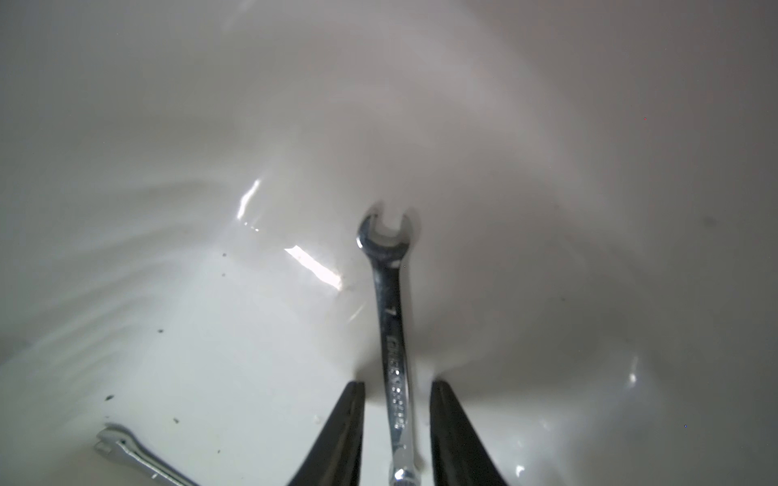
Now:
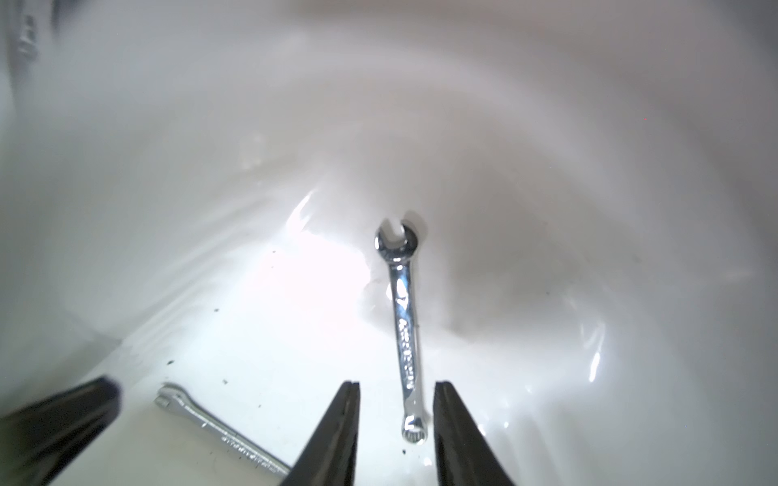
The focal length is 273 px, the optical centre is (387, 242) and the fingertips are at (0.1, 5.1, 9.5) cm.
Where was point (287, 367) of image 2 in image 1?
[250, 402]
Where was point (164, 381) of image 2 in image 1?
[104, 422]
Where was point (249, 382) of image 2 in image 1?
[204, 420]
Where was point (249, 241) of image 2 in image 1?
[189, 242]
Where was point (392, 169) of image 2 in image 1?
[374, 154]
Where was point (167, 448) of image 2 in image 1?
out of view
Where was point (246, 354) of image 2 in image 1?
[200, 387]
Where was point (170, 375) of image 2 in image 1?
[111, 414]
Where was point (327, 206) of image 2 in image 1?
[290, 197]
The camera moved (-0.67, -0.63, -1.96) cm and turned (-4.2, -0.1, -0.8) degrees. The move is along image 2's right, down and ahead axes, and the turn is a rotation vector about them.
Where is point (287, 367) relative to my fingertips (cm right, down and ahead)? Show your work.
Same point in image 1: (250, 402)
Lens distortion: small
Corrected for the turn = (250, 402) rotated by (4.2, 0.1, 0.8) degrees = (254, 374)
Parallax in x = 254 - 287 = -33 px
Pixels from centre = 254 - 387 = -133 px
Depth = (focal length * move right - pixels from centre * move ahead) / parallax = (273 * (-0.67) - (-133) * (-1.96)) / (-33) = (-182.91 - 260.68) / (-33) = -443.59 / (-33) = 13.4 cm
Right of the camera: about -5.0 cm
Down from the camera: about 5.8 cm
Offset = (right, down, depth) - fingertips = (-5.0, 5.8, 13.4) - (0.1, 5.1, 9.5) = (-5.1, 0.7, 3.9) cm
Is that point where the fingertips would close? no
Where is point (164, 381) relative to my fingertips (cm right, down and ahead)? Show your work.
Same point in image 1: (104, 422)
Lens distortion: small
Corrected for the turn = (104, 422) rotated by (4.2, 0.1, 0.8) degrees = (115, 391)
Parallax in x = 115 - 164 = -49 px
Pixels from centre = 115 - 387 = -272 px
Depth = (focal length * move right - pixels from centre * move ahead) / parallax = (273 * (-0.67) - (-272) * (-1.96)) / (-49) = (-182.91 - 533.12) / (-49) = -716.03 / (-49) = 14.6 cm
Right of the camera: about -12.0 cm
Down from the camera: about 7.0 cm
Offset = (right, down, depth) - fingertips = (-12.0, 7.0, 14.6) - (0.1, 5.1, 9.5) = (-12.1, 1.9, 5.1) cm
Is that point where the fingertips would close? no
